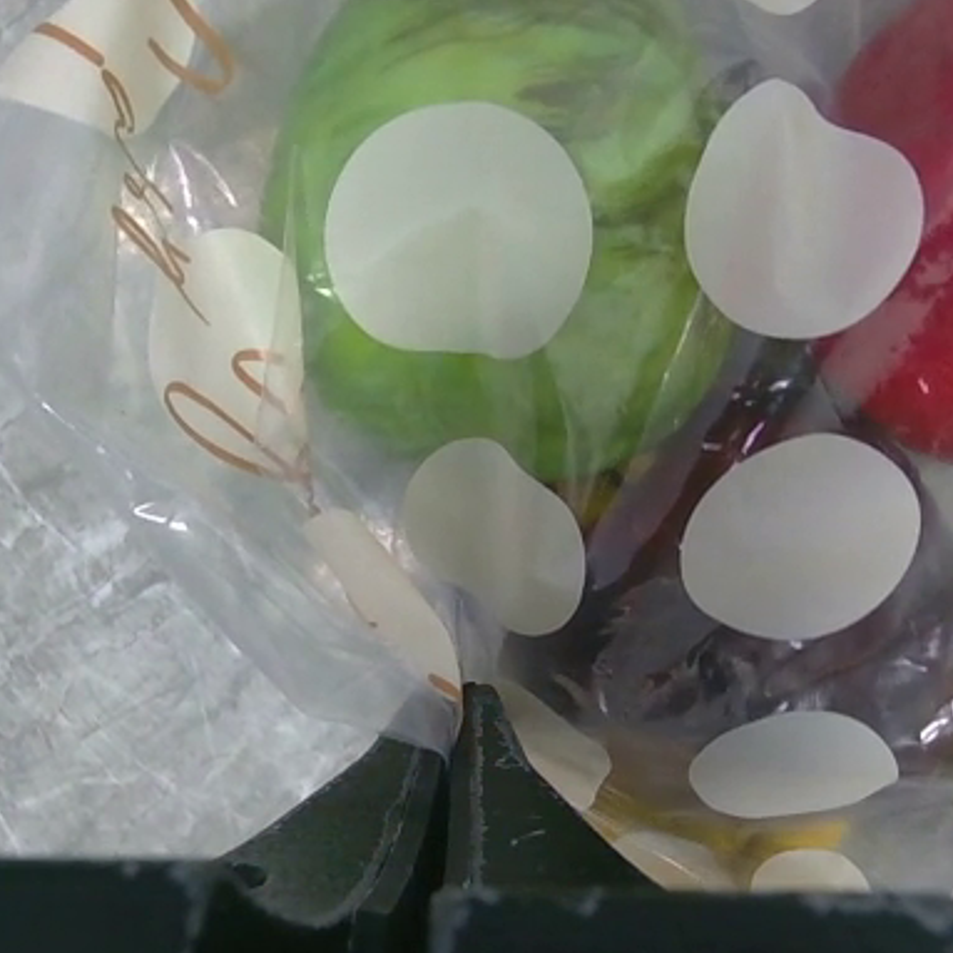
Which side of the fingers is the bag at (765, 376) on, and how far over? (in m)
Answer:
0.039 m to the right
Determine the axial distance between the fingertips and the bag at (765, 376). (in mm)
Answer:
around 18 mm
